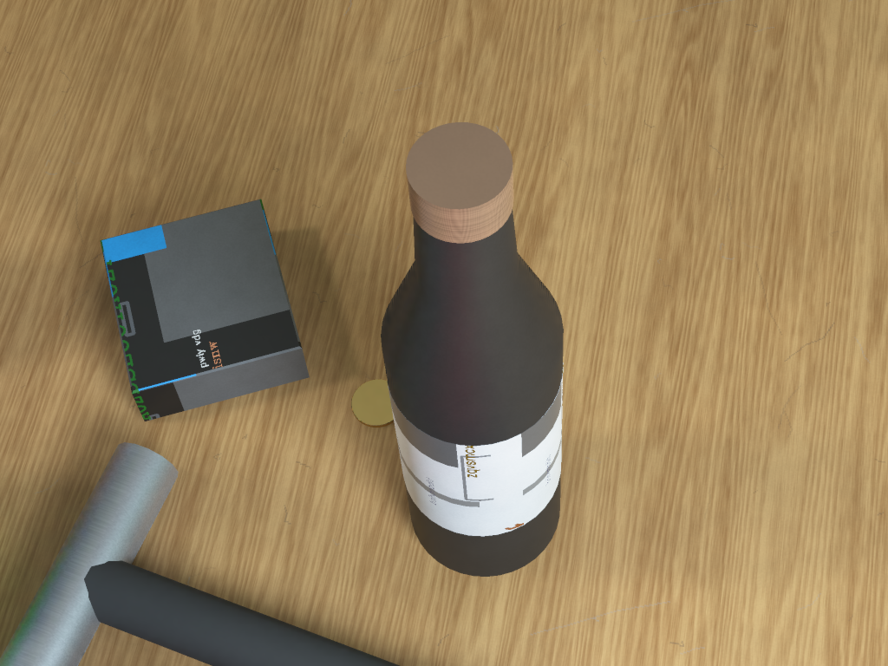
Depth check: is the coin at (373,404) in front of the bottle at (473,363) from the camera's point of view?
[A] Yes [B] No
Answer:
B
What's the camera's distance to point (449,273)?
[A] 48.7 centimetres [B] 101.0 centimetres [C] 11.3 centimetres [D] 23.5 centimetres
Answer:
A
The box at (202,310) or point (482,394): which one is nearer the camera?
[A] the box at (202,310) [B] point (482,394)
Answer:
B
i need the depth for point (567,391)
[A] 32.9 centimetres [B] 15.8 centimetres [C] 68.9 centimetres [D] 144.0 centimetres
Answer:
C
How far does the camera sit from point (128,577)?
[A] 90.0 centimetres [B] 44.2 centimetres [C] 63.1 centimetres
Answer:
C
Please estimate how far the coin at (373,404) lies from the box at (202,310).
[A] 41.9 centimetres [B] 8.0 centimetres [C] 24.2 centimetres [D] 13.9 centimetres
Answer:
B
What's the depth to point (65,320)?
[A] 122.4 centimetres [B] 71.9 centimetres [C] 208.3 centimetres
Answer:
B
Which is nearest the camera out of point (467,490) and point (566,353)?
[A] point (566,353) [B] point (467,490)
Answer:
B
